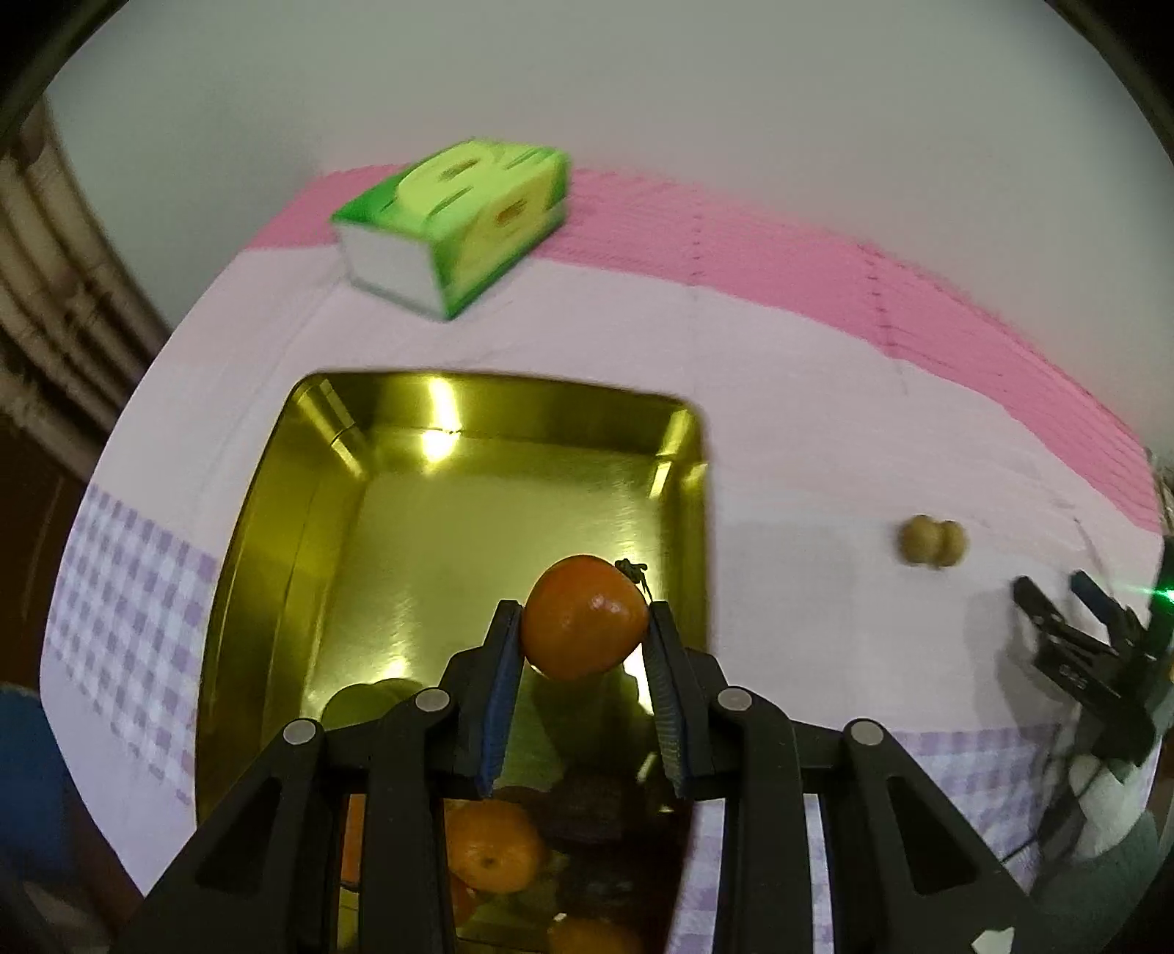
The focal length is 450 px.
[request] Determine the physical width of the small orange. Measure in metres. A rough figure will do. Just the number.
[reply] 0.03
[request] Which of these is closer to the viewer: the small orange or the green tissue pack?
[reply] small orange
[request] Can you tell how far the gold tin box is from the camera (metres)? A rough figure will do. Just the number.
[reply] 0.19
